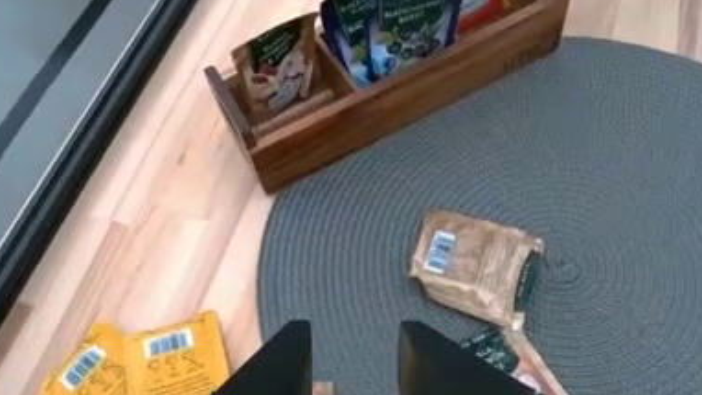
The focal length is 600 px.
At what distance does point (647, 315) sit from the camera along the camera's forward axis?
35.0cm

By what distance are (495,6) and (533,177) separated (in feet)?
0.42

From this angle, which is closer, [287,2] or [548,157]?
[548,157]

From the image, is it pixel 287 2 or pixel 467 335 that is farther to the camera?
pixel 287 2

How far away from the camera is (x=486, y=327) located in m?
0.35

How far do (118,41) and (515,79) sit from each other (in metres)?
1.61

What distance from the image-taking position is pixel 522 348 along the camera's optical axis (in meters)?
0.34

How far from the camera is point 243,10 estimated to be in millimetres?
523

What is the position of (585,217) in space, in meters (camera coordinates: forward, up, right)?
(0.387, -0.014, 0.147)

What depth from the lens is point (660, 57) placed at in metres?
0.45

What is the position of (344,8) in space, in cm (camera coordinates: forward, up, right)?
(40.0, 12.3, -0.5)

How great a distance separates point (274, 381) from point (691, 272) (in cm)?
35.4

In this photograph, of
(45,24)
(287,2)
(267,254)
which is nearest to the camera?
(267,254)

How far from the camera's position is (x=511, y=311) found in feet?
1.16

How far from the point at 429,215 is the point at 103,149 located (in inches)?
9.98

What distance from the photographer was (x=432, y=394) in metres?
0.08

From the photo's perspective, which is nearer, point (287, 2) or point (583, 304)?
point (583, 304)

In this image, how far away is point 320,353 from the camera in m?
0.35

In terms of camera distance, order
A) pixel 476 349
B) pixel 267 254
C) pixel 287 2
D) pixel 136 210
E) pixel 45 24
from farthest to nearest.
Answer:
pixel 45 24 → pixel 287 2 → pixel 136 210 → pixel 267 254 → pixel 476 349

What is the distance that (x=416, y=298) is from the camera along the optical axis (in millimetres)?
368

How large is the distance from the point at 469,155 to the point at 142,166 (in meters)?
0.24

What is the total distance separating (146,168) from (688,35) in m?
0.41

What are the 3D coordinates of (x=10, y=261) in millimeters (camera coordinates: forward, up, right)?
(391, -44, -236)
